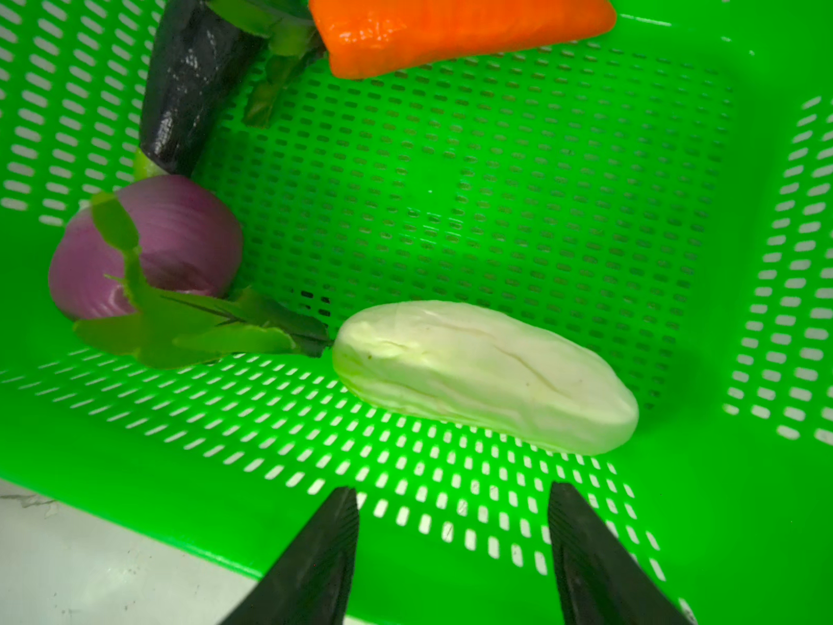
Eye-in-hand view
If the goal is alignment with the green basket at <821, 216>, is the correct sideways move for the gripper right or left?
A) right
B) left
A
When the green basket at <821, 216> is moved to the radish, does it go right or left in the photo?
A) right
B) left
B
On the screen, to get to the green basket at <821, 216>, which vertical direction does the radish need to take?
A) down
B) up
B
